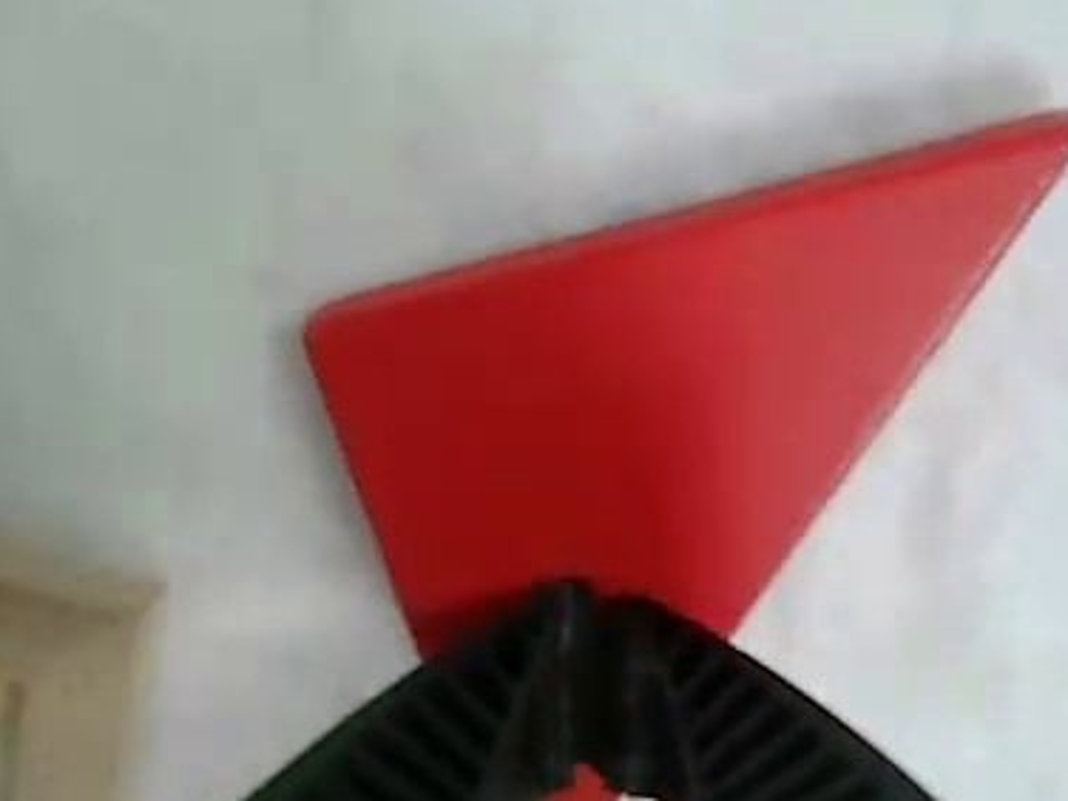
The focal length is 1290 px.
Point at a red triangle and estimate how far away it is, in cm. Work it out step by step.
Location: (626, 407)
Edge pixels: (690, 212), (781, 561)
Apparent size = √((781 − 690)² + (561 − 212)²) = 361 px
Real size ≈ 3.9 cm
Distance = focal length × real size / apparent size = 1290 × 3.9 / 361 = 13.9 cm
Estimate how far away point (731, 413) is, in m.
0.135
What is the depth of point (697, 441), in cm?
13.6
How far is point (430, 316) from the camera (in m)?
0.133
